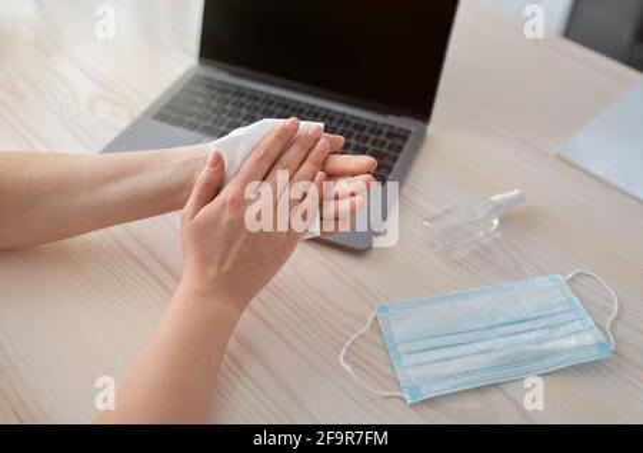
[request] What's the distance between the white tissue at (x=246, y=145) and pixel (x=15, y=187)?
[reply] Approximately 0.192m
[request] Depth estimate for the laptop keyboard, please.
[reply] Approximately 0.964m
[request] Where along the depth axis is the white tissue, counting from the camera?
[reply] Approximately 0.793m
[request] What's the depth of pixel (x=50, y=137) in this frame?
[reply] Approximately 0.918m
